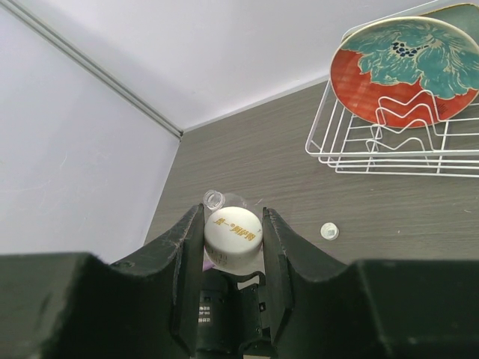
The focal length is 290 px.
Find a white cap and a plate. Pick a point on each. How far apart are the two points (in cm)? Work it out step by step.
White cap: at (233, 231), depth ≈ 13.7 cm
Plate: at (397, 57), depth ≈ 44.3 cm
Gap across the image ≈ 32.0 cm
Depth gap = 44.3 - 13.7 = 30.6 cm
Total distance = √(gap across the image² + depth gap²) = √(32.0² + 30.6²) = 44.3 cm
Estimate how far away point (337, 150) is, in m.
0.615
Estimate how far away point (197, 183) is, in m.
0.879
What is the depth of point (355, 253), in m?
0.491
